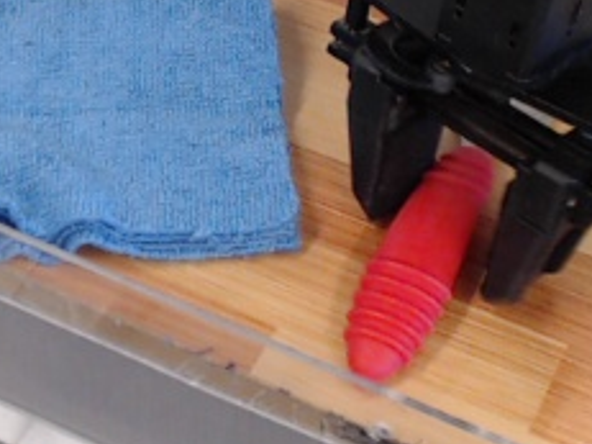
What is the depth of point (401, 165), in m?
0.431
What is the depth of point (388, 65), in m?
0.409
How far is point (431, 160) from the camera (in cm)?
44.3
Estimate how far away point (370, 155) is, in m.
0.423
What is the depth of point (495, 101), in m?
0.405
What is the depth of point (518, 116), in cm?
40.1
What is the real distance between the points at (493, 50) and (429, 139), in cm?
6.0
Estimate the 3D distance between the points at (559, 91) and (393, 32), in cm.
5.3
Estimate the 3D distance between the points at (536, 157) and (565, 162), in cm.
0.9
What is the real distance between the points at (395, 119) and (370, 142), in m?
0.010
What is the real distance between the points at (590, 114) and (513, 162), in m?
0.031
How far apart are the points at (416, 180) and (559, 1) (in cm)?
9.0
